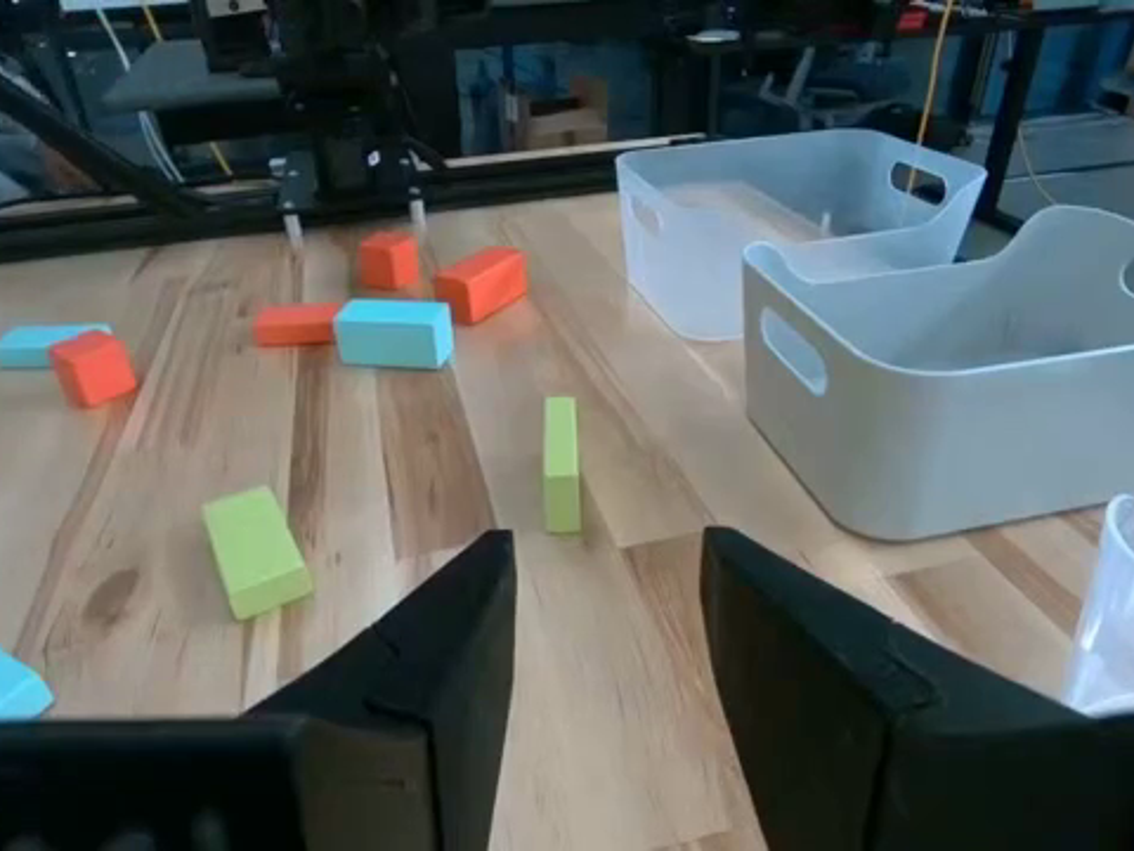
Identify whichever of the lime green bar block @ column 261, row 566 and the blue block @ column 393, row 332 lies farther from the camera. The blue block.
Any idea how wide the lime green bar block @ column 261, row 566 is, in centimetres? Approx. 2.8 cm.
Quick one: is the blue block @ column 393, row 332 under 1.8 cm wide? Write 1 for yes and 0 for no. 0
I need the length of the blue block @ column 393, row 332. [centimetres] Approx. 6.7 cm.
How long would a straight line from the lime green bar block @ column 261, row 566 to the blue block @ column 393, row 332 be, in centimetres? Approx. 18.0 cm.
